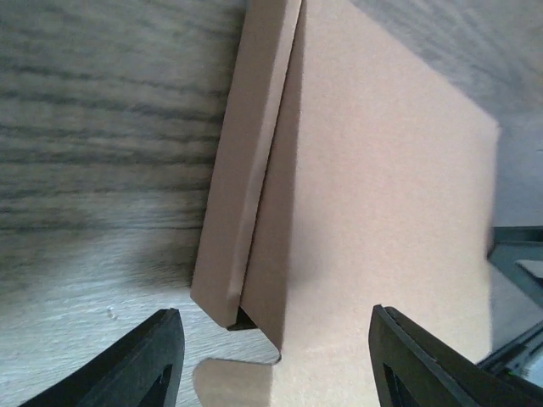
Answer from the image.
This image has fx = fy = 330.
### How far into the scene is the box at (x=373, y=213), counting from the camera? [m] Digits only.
0.138

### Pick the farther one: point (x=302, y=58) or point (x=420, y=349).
point (x=302, y=58)

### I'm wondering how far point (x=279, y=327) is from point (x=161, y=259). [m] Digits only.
0.059

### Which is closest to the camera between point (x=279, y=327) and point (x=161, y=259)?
point (x=279, y=327)

